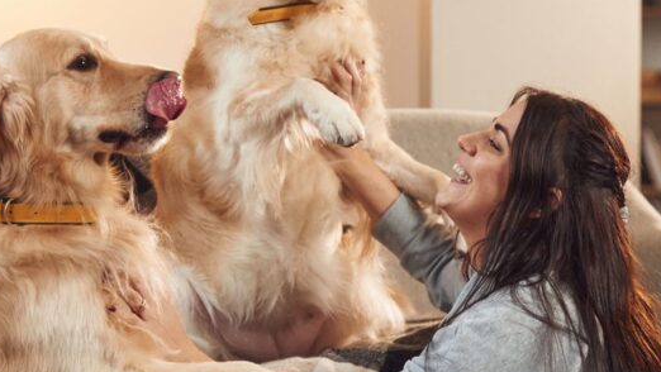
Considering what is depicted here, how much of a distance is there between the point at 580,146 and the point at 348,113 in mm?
364

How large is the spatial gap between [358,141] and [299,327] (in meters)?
0.39

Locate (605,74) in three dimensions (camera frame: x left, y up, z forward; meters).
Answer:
(-0.88, 0.36, 4.31)

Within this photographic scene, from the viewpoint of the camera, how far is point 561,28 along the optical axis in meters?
4.28

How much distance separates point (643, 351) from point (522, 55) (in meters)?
2.73

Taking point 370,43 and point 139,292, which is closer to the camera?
point 139,292

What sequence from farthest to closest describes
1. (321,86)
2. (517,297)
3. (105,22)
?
(105,22) → (321,86) → (517,297)

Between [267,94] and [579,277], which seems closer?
[579,277]

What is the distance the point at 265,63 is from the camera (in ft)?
6.67

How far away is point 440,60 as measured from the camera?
4.22 m

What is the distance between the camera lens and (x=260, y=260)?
6.83 feet

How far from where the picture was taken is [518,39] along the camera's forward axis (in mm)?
4261

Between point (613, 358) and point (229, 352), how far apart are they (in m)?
0.75

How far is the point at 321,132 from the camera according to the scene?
6.19ft

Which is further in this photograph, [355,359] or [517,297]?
[355,359]

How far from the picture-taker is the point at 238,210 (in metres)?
2.07

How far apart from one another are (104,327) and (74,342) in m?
0.04

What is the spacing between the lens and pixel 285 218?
6.86 ft

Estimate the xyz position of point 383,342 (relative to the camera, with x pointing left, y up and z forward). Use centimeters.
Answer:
(-8, -24, 211)

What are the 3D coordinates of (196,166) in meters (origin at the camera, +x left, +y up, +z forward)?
(0.20, 0.03, 2.09)

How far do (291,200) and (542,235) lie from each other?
56cm

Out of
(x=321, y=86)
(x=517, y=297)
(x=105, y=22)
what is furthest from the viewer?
(x=105, y=22)

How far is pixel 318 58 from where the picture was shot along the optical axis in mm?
2064
